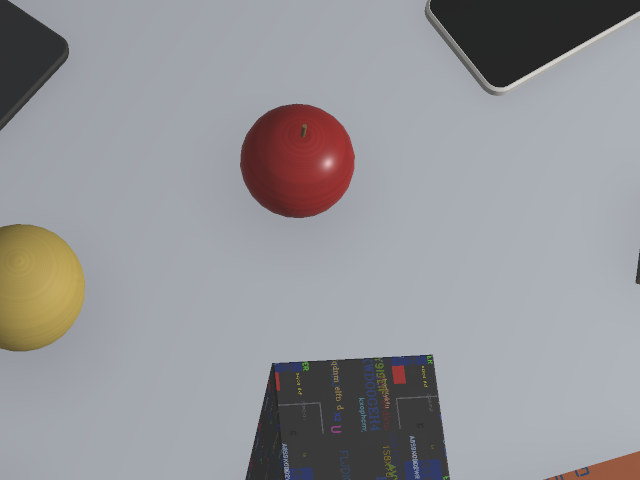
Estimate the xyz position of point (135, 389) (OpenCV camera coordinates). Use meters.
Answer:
(-0.098, 0.080, 0.920)

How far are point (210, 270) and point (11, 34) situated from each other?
7.26 inches

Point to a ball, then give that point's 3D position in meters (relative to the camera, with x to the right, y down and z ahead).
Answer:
[37, 287], at (-0.143, 0.024, 0.872)

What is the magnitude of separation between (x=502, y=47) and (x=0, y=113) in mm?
298

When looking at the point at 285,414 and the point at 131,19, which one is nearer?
the point at 285,414

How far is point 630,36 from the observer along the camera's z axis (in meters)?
1.054

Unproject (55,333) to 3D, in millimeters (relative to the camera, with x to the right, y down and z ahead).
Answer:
(-136, 48, 890)

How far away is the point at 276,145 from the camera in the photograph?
0.930 m

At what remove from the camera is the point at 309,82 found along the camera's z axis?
1.015 metres

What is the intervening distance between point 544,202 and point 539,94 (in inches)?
2.85

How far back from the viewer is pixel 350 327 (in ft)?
3.116

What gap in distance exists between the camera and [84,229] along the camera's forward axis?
0.958 meters

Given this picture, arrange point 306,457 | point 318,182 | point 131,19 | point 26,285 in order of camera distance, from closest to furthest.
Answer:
point 306,457
point 26,285
point 318,182
point 131,19

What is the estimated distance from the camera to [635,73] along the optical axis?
1043 mm

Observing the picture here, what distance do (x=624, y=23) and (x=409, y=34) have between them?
0.132m

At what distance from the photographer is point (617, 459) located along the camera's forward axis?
2.985ft

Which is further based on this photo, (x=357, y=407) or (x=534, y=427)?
(x=534, y=427)

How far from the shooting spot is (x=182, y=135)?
38.98 inches
